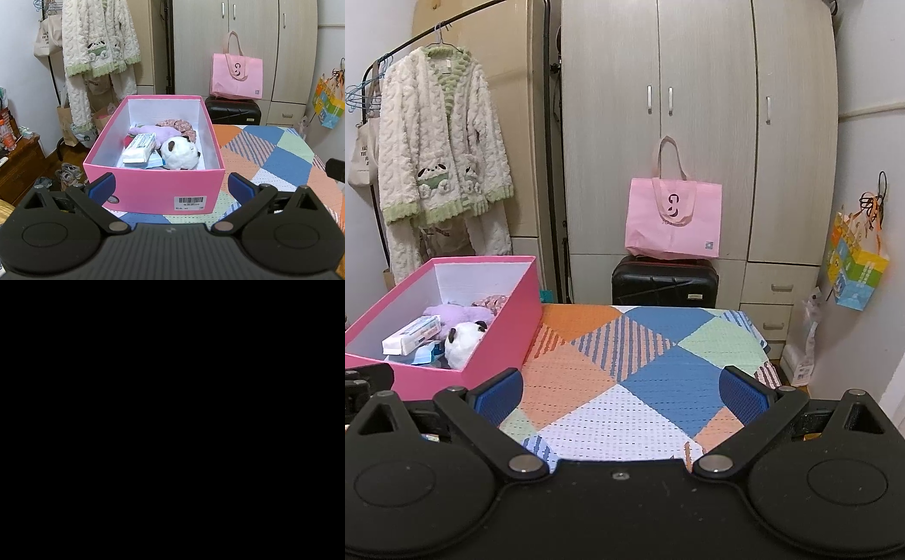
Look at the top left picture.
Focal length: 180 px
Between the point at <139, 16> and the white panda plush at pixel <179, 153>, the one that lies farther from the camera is the point at <139, 16>.
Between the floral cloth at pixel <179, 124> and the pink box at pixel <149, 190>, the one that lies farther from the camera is the floral cloth.
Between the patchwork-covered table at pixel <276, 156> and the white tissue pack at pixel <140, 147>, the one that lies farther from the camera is the patchwork-covered table.
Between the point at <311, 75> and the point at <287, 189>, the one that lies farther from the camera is the point at <311, 75>.
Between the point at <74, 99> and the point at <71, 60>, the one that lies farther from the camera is the point at <74, 99>.
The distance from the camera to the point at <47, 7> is 77.7 cm.
